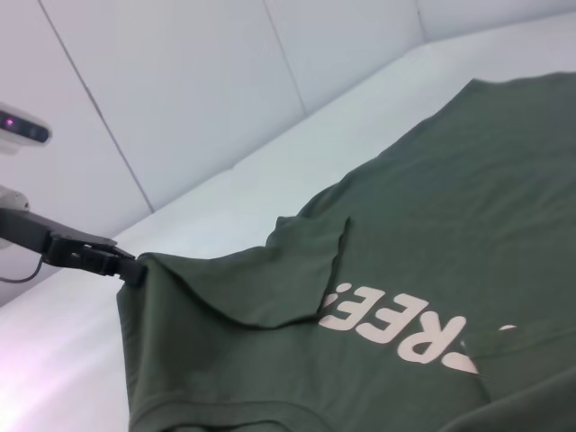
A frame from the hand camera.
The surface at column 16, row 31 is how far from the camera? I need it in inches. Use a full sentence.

The depth of the surface at column 16, row 31 is 31 in.

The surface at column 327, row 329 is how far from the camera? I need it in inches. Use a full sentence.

The depth of the surface at column 327, row 329 is 17 in.

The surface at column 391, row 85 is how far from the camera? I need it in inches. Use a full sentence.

The depth of the surface at column 391, row 85 is 43 in.

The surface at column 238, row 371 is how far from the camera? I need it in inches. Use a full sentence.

The depth of the surface at column 238, row 371 is 17 in.

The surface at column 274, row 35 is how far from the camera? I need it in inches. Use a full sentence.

The depth of the surface at column 274, row 35 is 42 in.

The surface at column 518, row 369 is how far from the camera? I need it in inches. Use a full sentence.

The depth of the surface at column 518, row 369 is 13 in.

